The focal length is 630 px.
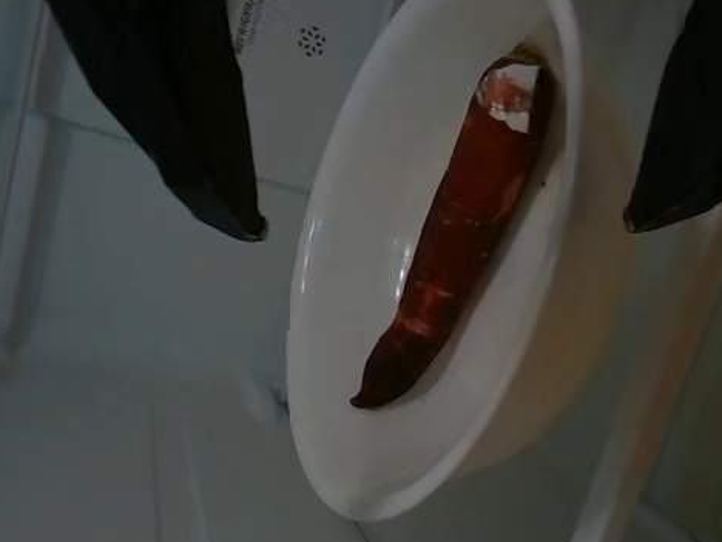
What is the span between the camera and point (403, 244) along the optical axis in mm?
241

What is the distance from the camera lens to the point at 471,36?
19.7 cm

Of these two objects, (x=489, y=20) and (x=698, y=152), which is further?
(x=489, y=20)

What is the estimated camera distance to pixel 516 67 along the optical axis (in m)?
0.173

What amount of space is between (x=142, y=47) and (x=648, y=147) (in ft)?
0.242

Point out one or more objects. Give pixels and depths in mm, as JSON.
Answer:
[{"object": "reddish sausage", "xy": [452, 237], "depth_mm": 192}, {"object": "white plate", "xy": [360, 445], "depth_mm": 205}]

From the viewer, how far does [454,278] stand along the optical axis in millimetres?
194

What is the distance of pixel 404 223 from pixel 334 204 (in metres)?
0.032

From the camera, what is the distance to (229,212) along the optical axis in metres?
0.095

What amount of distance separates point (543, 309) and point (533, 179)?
0.243 ft

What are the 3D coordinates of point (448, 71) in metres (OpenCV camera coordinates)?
(0.029, -0.067, 0.211)

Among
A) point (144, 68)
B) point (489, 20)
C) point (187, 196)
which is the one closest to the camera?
point (144, 68)

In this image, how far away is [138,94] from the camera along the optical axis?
72 millimetres

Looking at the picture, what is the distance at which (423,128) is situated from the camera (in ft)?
0.755

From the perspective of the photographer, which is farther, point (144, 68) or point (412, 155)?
point (412, 155)

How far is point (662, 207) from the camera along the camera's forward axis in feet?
0.311

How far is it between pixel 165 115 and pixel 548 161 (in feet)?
0.419

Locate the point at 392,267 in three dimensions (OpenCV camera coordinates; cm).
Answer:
(1.2, -0.1, 24.2)
